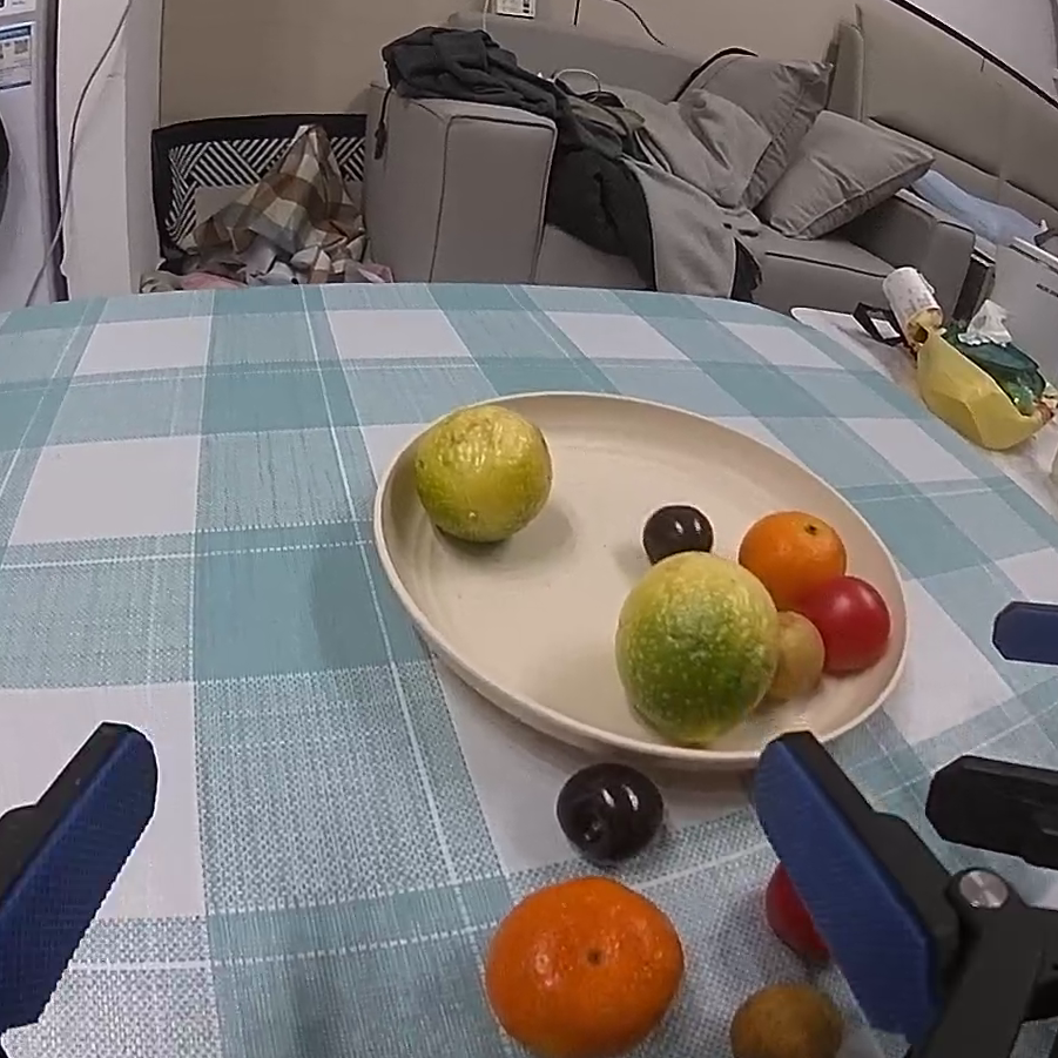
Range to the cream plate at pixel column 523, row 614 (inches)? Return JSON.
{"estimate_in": 11.4}
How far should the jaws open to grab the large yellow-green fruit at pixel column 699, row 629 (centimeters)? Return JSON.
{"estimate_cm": 5.9}
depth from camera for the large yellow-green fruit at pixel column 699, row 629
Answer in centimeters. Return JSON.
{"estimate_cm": 21.6}
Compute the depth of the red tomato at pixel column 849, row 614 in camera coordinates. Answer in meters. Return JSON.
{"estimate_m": 0.255}
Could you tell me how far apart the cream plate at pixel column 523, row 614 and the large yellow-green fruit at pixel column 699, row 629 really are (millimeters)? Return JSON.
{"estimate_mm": 88}
